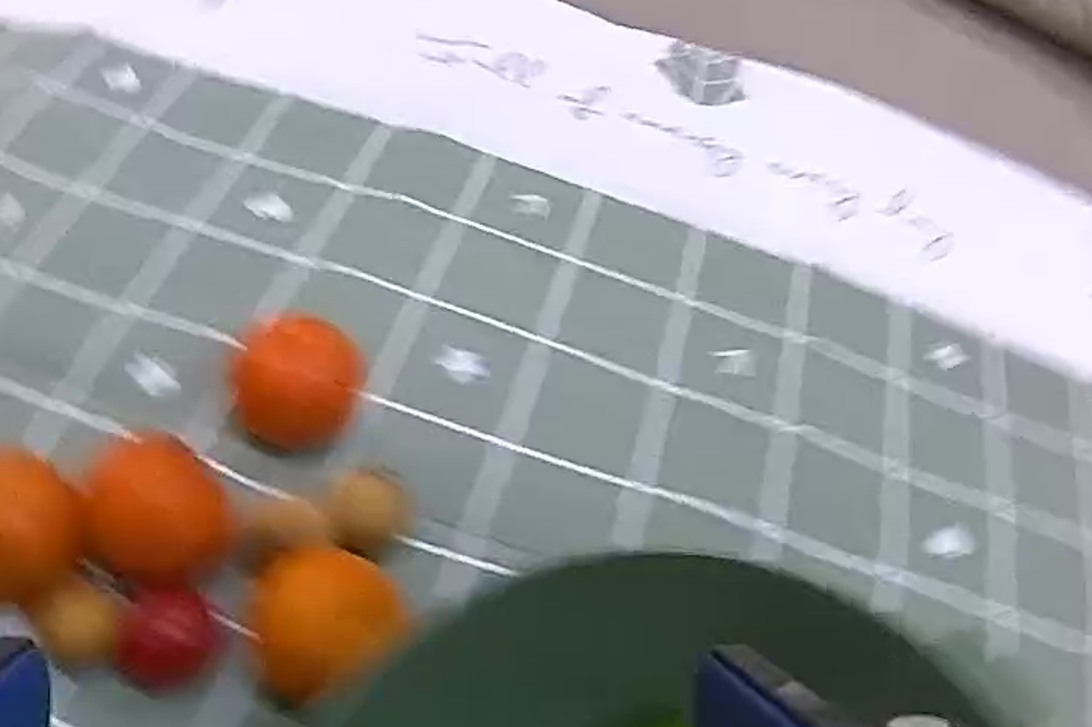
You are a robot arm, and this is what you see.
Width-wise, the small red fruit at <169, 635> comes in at 2.8 centimeters.
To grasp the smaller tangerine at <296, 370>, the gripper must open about 4.0 centimeters.
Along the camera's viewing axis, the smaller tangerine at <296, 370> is 34.2 centimeters out.
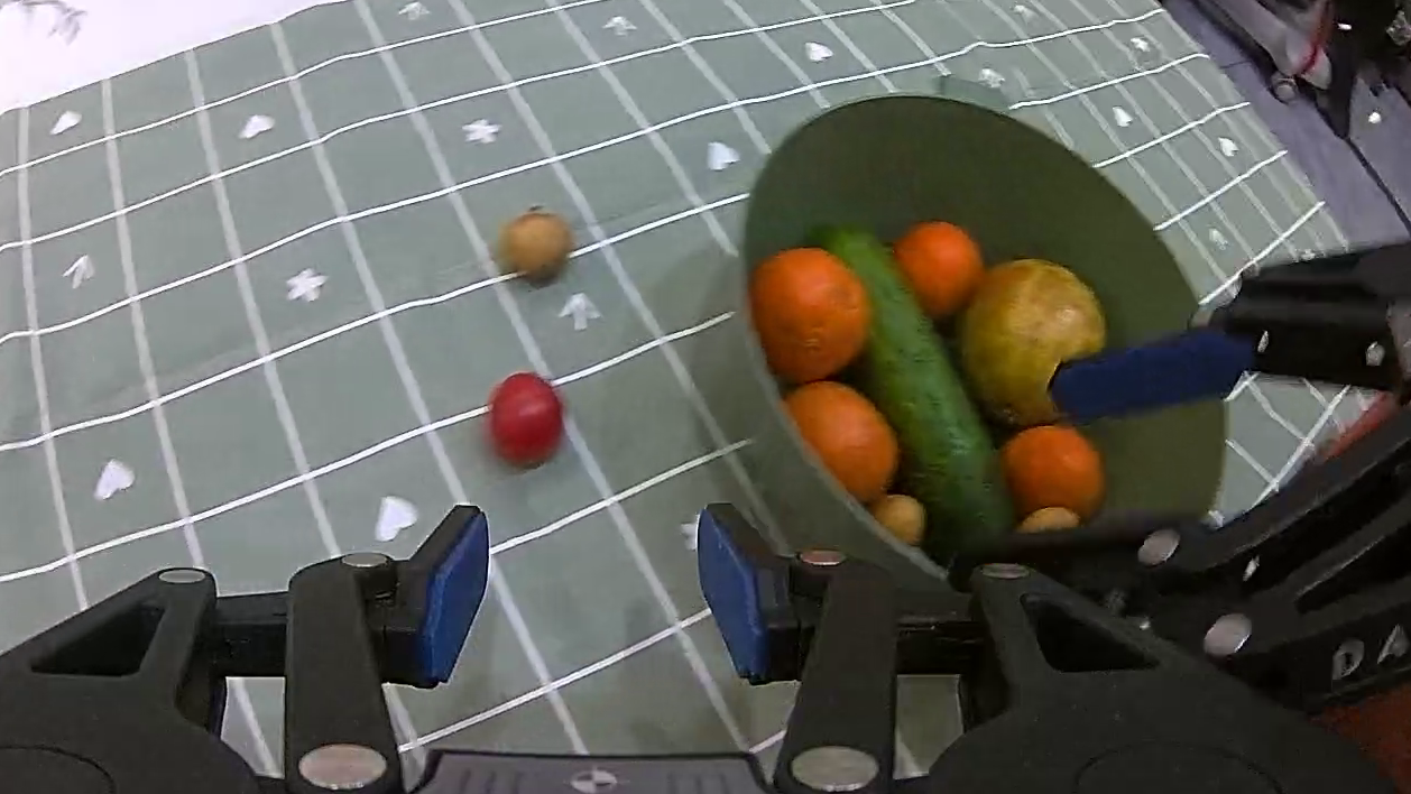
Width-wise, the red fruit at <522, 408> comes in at 2.5 centimeters.
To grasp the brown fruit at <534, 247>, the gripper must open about 2.7 centimeters.
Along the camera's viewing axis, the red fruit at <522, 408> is 27.3 centimeters out.
